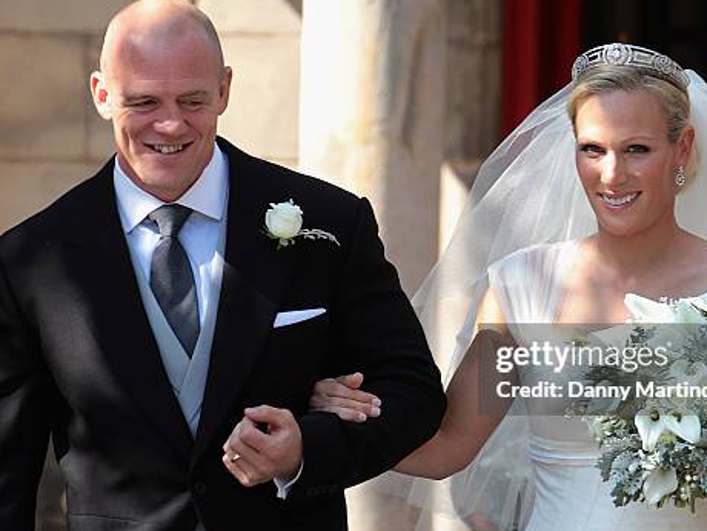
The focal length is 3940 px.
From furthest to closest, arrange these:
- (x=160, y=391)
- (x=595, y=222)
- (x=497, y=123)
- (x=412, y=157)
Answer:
(x=497, y=123) > (x=412, y=157) > (x=595, y=222) > (x=160, y=391)

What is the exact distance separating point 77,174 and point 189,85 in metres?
7.11

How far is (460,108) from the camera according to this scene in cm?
1538

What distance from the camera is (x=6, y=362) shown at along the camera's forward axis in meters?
8.08

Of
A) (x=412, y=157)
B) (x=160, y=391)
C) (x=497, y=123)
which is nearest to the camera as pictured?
(x=160, y=391)

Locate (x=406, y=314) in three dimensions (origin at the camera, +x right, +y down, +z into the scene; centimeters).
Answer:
(11, 10, 829)

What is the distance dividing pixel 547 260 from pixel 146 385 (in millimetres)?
1512

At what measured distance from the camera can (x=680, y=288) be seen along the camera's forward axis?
872 centimetres

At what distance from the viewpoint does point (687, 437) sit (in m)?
7.92

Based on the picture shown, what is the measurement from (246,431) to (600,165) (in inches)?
56.5

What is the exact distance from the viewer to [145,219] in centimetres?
822

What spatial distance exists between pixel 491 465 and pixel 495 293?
623 mm

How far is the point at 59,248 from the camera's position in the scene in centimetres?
816

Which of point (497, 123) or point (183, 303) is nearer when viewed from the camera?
point (183, 303)

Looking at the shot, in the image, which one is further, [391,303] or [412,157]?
[412,157]

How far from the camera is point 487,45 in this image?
15550 mm

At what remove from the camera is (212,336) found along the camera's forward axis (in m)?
7.94

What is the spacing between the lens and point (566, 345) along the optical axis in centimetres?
875

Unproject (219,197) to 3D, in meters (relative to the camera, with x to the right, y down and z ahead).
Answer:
(-0.28, -0.14, 8.28)

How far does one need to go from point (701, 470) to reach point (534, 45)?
25.0 feet

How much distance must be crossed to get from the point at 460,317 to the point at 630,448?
152 cm

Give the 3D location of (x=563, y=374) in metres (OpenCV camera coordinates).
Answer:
(0.46, 0.24, 8.67)

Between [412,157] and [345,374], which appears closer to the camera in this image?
[345,374]
